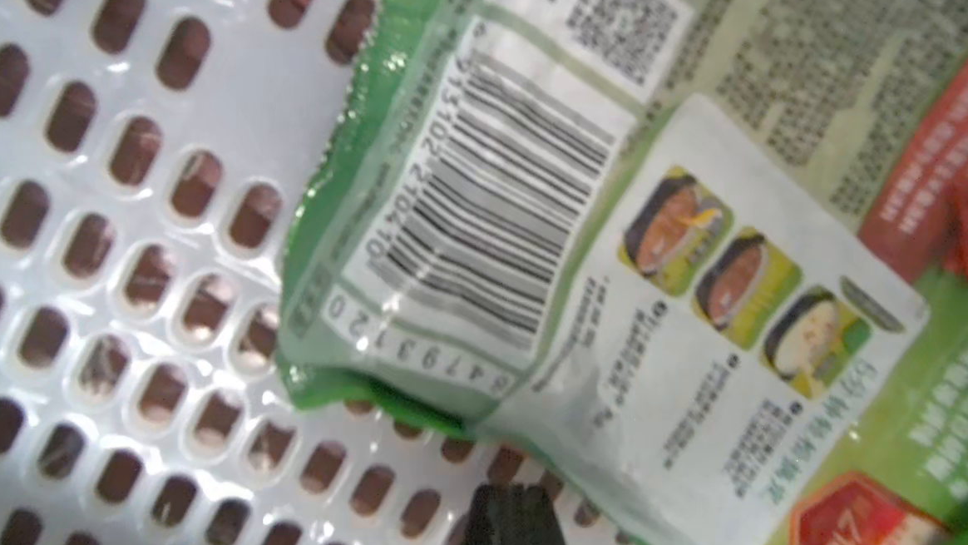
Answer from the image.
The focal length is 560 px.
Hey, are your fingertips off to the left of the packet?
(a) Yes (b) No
a
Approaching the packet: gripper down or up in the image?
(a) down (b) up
b
